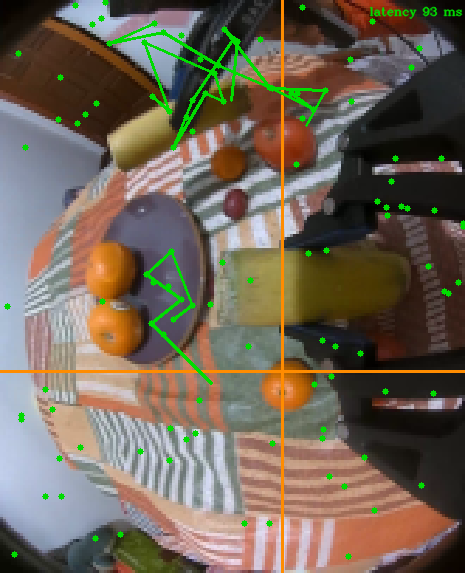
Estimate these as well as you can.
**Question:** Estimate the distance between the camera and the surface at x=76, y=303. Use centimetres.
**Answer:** I'd estimate 30.9 cm.

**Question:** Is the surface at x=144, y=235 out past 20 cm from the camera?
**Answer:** Yes.

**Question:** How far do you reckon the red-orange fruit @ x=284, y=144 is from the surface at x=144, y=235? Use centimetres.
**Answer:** Estimated: 18.6 cm.

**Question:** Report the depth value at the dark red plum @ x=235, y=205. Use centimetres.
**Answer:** About 17.9 cm.

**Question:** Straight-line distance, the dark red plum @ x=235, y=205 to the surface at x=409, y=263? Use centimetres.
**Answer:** Looks like 14.5 cm.

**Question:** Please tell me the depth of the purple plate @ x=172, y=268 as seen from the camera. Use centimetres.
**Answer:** 22.2 cm from the camera.

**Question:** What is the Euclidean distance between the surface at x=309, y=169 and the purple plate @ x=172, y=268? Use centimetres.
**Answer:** Around 16.3 cm, point to point.

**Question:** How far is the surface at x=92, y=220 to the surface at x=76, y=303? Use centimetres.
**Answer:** 15.6 cm or so.

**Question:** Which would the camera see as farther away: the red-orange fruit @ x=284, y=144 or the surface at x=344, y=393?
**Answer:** I'd go with the red-orange fruit @ x=284, y=144.

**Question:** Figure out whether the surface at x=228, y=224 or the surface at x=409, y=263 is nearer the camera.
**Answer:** The surface at x=409, y=263 is nearer the lens.

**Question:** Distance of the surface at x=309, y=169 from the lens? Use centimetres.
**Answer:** The surface at x=309, y=169 sits about 15.8 cm away.

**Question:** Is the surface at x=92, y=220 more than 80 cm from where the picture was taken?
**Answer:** No.

